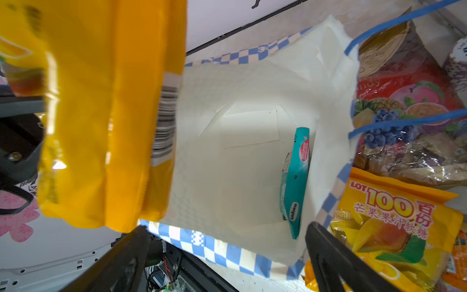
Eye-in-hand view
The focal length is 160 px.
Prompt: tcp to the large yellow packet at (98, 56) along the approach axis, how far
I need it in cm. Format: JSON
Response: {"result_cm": 1.2}

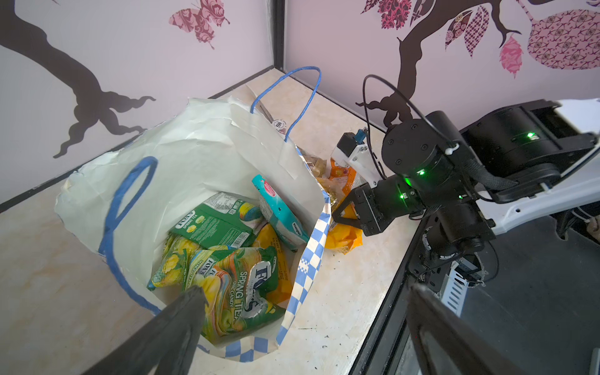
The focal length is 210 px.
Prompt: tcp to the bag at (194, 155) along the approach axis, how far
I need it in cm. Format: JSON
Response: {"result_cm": 27.2}

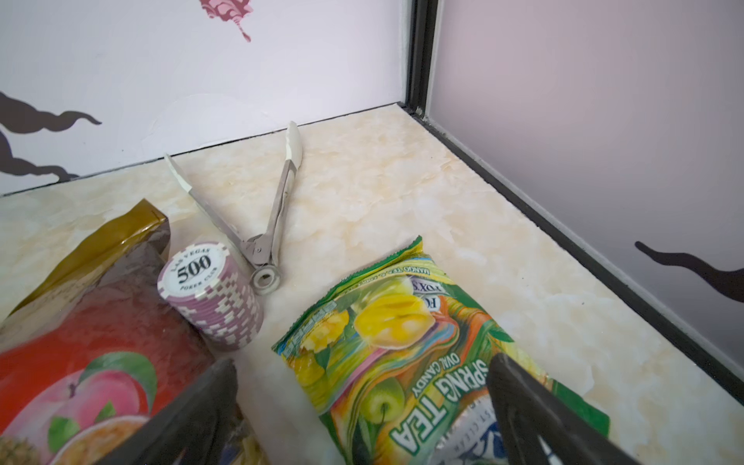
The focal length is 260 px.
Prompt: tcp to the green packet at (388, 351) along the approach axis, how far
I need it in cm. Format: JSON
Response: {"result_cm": 3.2}

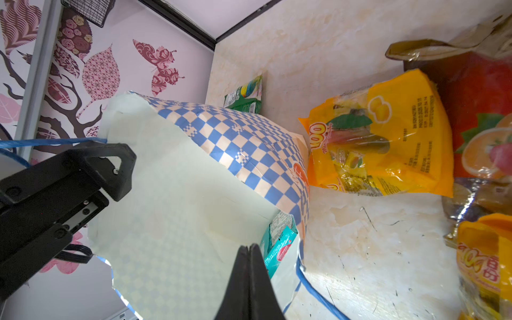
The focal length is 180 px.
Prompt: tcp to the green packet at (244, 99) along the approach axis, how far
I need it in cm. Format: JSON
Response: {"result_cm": 43.3}

